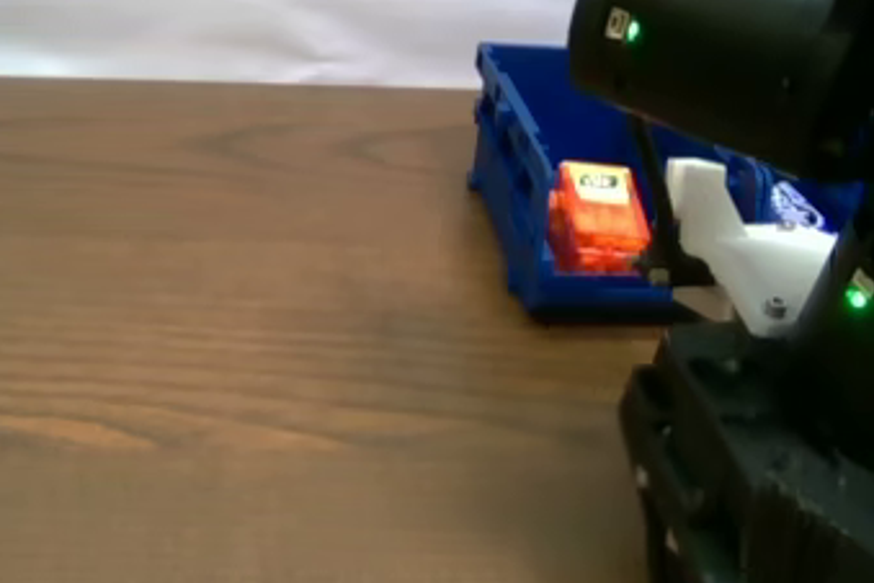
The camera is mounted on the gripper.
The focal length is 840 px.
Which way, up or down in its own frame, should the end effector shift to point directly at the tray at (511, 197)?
Down.
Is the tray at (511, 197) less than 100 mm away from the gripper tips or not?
No.
